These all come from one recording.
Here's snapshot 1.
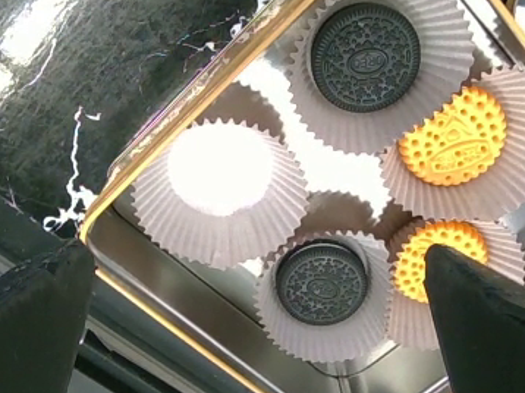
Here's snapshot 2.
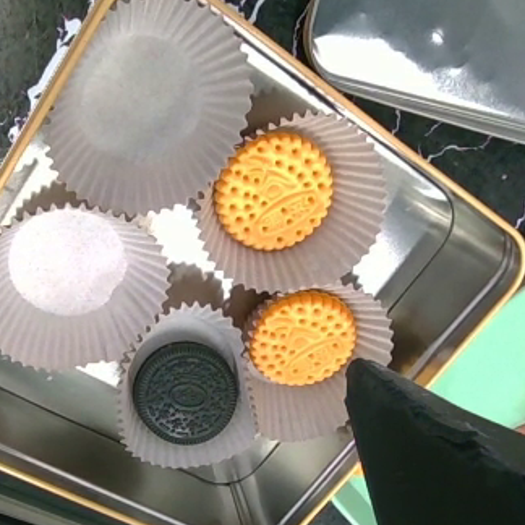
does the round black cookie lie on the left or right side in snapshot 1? Right.
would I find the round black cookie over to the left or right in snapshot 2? Left.
